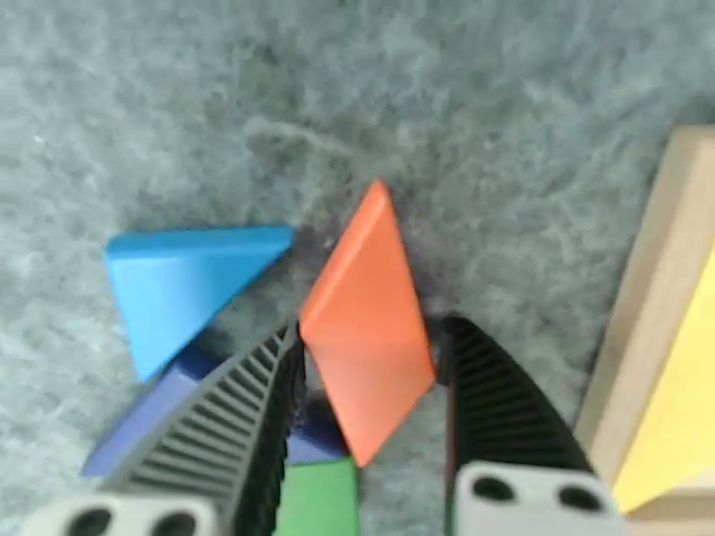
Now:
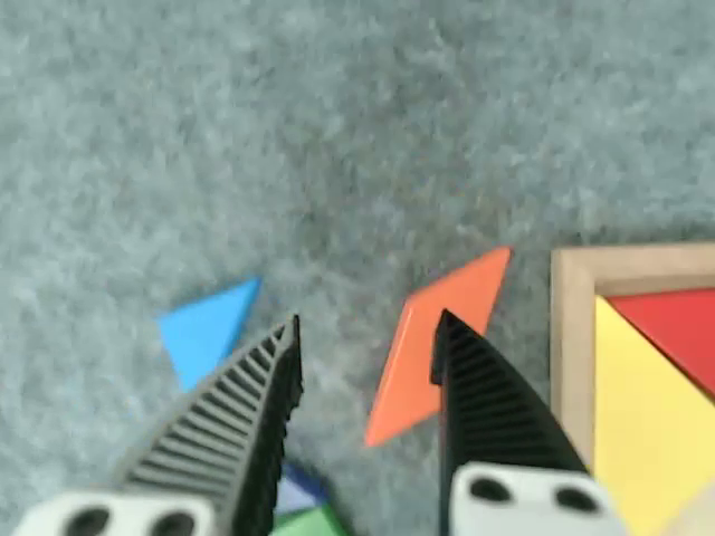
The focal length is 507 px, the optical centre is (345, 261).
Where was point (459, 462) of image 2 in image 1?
on the gripper
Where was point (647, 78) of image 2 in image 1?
out of view
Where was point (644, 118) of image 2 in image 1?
out of view
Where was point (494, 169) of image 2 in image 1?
out of view
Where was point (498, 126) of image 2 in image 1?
out of view
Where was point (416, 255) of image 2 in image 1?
[446, 124]
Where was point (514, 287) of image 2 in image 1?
[595, 184]
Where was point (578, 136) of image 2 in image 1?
out of view
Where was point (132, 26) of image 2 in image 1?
out of view
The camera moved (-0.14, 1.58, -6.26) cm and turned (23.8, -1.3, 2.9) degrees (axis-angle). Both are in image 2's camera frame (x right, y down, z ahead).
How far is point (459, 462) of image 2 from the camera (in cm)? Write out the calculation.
Same point in image 1: it moves with the camera, so can't triangulate
Depth ≈ 8.2 cm
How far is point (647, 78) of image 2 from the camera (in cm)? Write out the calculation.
Same point in image 1: out of view, so can't triangulate
Depth ≈ 15.2 cm
